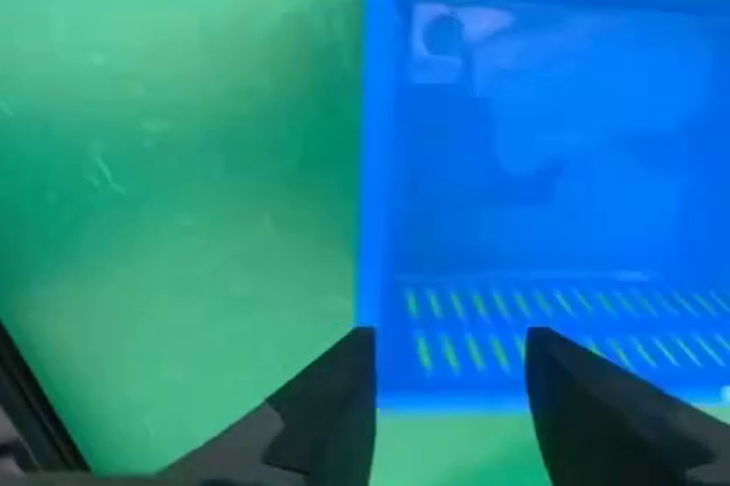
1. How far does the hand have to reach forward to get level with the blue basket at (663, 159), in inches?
3.5 in.
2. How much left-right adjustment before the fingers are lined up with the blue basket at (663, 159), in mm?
76 mm right.
